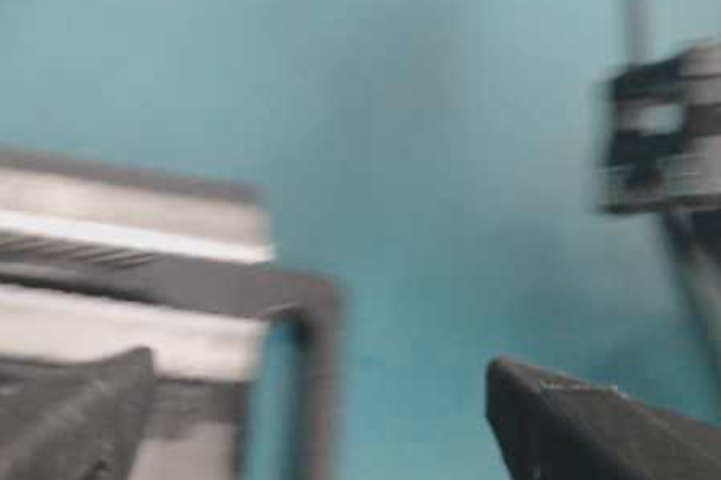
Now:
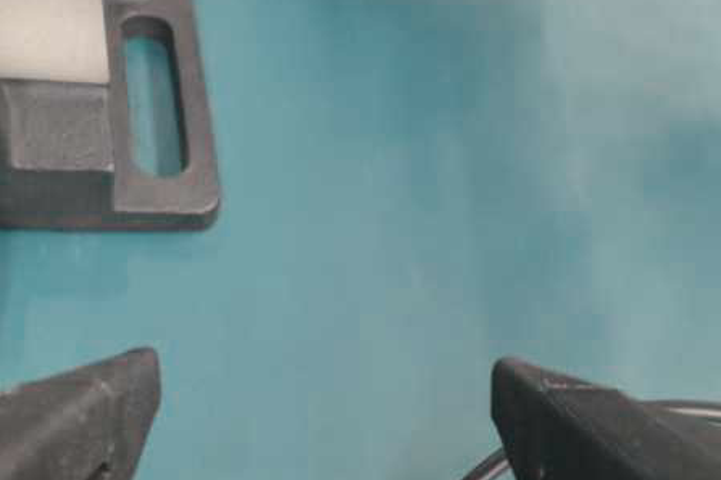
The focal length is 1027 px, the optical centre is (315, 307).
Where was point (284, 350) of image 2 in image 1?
out of view
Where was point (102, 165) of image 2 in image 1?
out of view
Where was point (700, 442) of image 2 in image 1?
on the gripper
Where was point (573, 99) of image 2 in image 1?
out of view
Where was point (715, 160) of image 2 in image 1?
out of view
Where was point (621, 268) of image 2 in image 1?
out of view
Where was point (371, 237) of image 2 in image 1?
out of view
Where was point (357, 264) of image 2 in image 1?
out of view
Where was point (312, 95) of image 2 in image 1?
out of view
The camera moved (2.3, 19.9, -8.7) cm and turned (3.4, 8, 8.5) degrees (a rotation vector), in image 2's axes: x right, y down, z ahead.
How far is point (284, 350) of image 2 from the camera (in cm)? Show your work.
Match in image 1: out of view, so can't triangulate
Depth ≈ 29.5 cm
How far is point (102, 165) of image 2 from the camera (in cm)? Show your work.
Match in image 1: out of view, so can't triangulate
Depth ≈ 28.1 cm
